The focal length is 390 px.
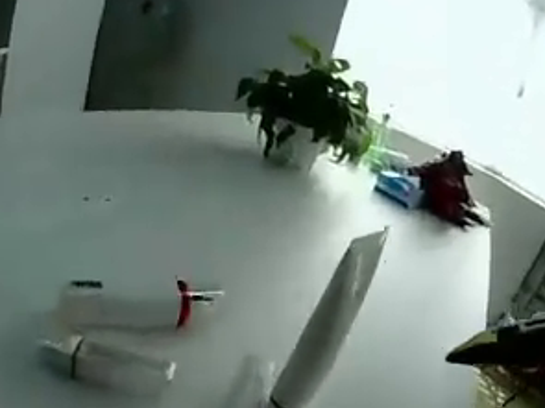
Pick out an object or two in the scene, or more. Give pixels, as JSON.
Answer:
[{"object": "blown-out window", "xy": [483, 23]}]

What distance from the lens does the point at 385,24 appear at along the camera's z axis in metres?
2.354

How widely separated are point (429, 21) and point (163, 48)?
210.7 cm

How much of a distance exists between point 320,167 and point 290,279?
738 millimetres

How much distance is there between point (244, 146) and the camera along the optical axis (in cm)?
118.5

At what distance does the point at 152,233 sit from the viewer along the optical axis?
21.06 inches

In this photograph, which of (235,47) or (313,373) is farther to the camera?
(235,47)

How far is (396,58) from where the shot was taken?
7.768 feet

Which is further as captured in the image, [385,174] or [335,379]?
[385,174]

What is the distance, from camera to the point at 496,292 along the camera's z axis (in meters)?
2.106

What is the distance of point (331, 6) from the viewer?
2.436 meters

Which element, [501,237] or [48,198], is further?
[501,237]

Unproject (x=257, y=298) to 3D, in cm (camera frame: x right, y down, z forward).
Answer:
(-1.7, 11.4, 46.8)

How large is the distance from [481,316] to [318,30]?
2.348 m

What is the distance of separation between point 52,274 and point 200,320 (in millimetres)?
177

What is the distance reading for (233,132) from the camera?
4.367 feet

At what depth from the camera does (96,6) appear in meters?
2.499

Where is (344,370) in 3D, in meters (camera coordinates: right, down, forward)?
(0.082, 0.175, 0.391)
